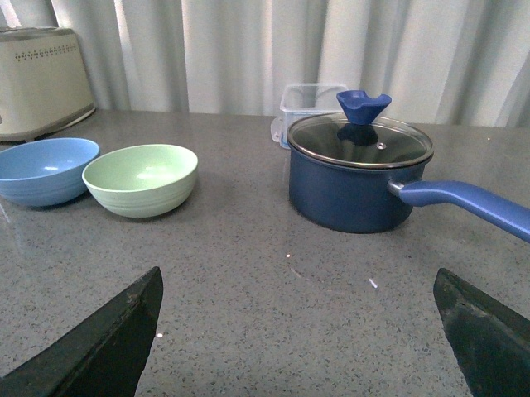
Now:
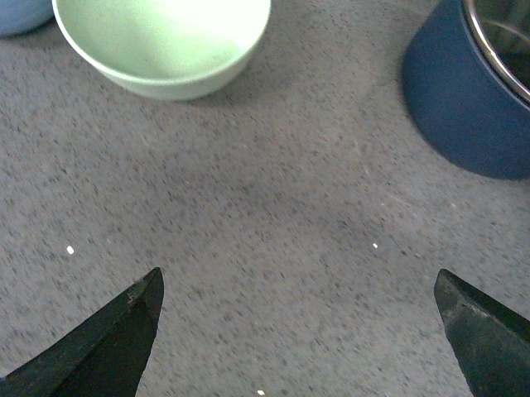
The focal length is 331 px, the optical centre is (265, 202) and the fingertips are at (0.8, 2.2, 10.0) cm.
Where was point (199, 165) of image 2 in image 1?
[156, 250]
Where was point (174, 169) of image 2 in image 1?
[138, 254]
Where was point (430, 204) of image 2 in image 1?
[323, 251]
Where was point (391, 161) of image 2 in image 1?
[290, 234]
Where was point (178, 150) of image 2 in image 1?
[142, 244]
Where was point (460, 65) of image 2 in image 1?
[308, 169]
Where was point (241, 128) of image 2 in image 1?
[186, 230]
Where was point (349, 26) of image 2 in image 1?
[256, 184]
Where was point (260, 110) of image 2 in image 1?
[199, 222]
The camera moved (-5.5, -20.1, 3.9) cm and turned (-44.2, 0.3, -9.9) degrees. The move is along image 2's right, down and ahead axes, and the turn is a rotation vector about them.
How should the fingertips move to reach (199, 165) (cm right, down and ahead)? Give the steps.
Match in image 1: (156, 250)
Lens distortion: small
With the camera's turn undone = (156, 250) rotated by (44.2, -0.3, 9.9) degrees = (145, -65)
Shift in y = -65 − 165 = -230 px
Pixels from centre = -65 − 202 = -267 px
Depth = (focal length × move down − pixels from centre × move ahead) / shift = (331 × (-20.1) − (-267) × 3.9) / (-230) = (-6653.1 − (-1041.3)) / (-230) = -5611.8 / (-230) = 24.4 cm
Right of the camera = (x − centre x) × depth / focal length = (199 − 265) × 24.4 / 331 = -4.9 cm
Down from the camera = (y − centre y) × depth / focal length = (165 − 202) × 24.4 / 331 = -2.7 cm
Offset = (right, down, depth) − fingertips = (-4.9, -2.7, 24.4) − (0.8, 2.2, 10.0) = (-5.7, -4.9, 14.4) cm
Between the fingers? no
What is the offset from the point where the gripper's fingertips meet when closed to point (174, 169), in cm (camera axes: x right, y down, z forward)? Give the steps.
Match in image 1: (138, 254)
Lens distortion: small
With the camera's turn undone = (138, 254) rotated by (44.2, -0.3, 9.9) degrees = (123, -64)
Shift in y = -64 − 169 = -233 px
Pixels from centre = -64 − 202 = -266 px
Depth = (focal length × move down − pixels from centre × move ahead) / shift = (331 × (-20.1) − (-266) × 3.9) / (-233) = (-6653.1 − (-1037.4)) / (-233) = -5615.7 / (-233) = 24.1 cm
Right of the camera = (x − centre x) × depth / focal length = (174 − 265) × 24.1 / 331 = -6.6 cm
Down from the camera = (y − centre y) × depth / focal length = (169 − 202) × 24.1 / 331 = -2.4 cm
Offset = (right, down, depth) − fingertips = (-6.6, -2.4, 24.1) − (0.8, 2.2, 10.0) = (-7.4, -4.6, 14.1) cm
Between the fingers? no
